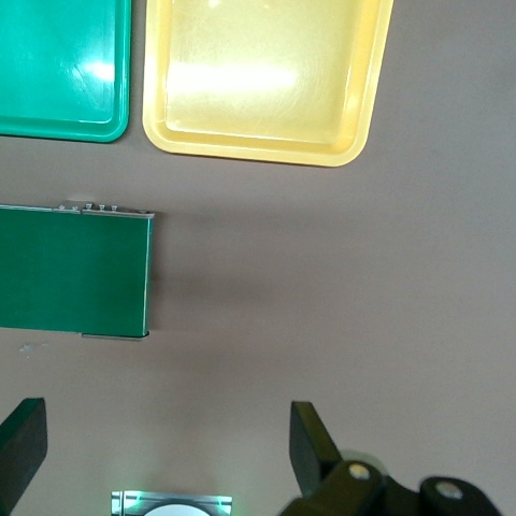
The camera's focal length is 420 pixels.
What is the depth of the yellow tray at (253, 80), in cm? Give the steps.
True size ≈ 26.4 cm
Opposite edges: (146, 74), (376, 83)
Size in the image = √((376 - 146)² + (83 - 74)²) = 230 px
Distance from the camera = focal length × true size / size in the image = 420 × 26.4 / 230 = 48.2 cm
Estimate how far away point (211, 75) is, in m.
0.491
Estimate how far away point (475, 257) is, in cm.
56.0
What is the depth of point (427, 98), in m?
0.500
